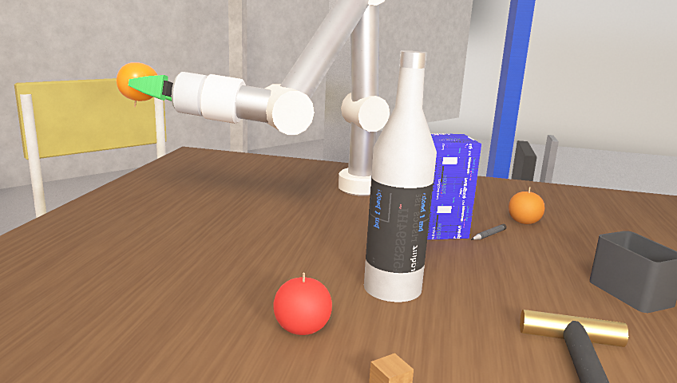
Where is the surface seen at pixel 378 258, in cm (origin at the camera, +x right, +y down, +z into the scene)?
(5.0, 8.3, 67.6)

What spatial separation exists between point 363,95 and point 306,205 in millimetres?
230

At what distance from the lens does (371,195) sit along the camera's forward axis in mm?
671

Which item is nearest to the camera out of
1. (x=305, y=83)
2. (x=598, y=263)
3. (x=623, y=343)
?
(x=623, y=343)

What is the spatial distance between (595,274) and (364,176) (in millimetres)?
461

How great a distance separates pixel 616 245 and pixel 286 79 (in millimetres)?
523

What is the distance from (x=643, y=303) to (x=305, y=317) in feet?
1.413

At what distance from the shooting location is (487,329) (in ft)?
2.083

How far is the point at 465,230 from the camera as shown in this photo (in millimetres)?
885

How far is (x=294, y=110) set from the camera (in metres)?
0.816

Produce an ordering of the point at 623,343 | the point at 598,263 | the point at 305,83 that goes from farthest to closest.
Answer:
the point at 305,83 > the point at 598,263 > the point at 623,343

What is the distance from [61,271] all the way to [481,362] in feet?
1.760

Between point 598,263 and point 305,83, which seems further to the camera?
point 305,83

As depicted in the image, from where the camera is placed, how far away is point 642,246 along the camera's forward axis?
2.456ft

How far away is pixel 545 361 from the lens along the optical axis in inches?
22.94

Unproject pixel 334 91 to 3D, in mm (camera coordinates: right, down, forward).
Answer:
(-21, -474, 2598)

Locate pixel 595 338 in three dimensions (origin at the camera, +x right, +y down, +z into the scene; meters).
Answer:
(0.285, 0.163, 0.608)

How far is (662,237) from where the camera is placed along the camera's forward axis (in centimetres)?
93.7

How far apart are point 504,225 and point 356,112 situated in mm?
332

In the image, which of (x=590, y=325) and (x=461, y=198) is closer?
(x=590, y=325)

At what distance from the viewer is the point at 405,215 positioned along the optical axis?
0.649 m

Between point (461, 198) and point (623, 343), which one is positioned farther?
point (461, 198)

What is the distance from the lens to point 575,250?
2.845ft
